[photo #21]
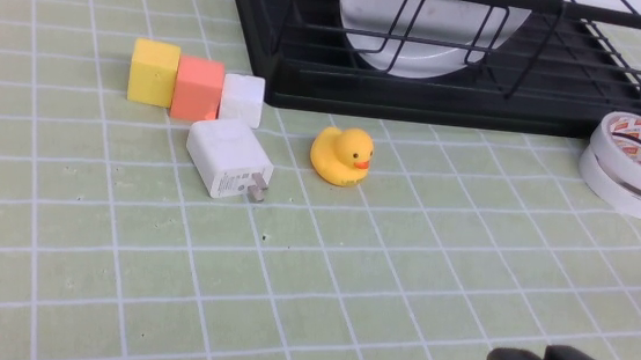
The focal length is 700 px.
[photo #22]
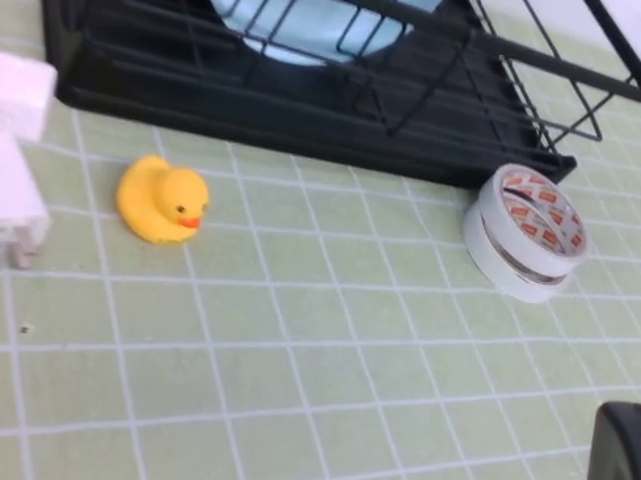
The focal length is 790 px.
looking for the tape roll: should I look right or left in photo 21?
right
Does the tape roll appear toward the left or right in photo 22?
right
